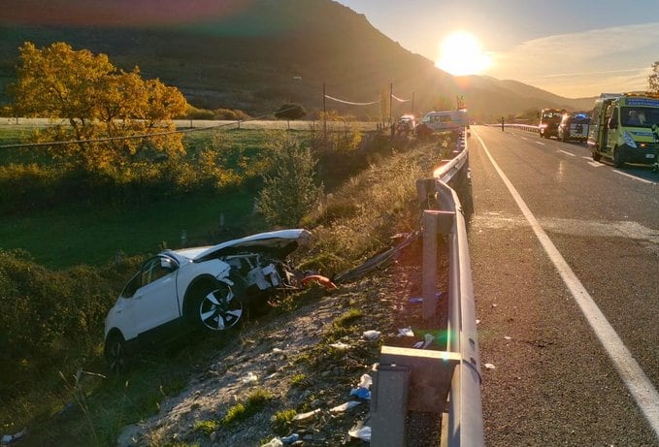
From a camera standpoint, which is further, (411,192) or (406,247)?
(411,192)

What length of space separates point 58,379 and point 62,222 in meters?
26.2

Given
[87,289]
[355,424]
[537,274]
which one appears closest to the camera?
[355,424]

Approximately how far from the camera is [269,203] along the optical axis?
88.6 feet

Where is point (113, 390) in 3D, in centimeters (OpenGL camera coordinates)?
(-315, -243, -820)

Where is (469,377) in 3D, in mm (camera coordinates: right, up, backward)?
(572, -632, -2307)

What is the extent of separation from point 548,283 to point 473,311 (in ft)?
10.8

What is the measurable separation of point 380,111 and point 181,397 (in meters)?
64.8

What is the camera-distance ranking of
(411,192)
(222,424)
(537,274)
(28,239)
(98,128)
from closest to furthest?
(222,424), (537,274), (411,192), (28,239), (98,128)

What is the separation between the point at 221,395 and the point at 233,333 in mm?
2612

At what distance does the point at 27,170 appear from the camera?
4012 centimetres

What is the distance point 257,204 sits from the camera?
3067cm

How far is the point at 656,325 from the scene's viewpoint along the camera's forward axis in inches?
191

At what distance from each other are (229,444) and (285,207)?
2209cm

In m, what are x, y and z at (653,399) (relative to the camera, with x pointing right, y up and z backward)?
(2.04, -1.11, -3.55)

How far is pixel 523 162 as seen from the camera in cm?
2153

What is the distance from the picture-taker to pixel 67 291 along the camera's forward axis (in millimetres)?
20016

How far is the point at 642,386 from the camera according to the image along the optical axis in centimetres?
373

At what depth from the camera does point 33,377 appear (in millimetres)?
15203

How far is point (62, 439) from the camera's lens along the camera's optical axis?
6637mm

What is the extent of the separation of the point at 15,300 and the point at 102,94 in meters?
23.2

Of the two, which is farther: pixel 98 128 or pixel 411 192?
pixel 98 128
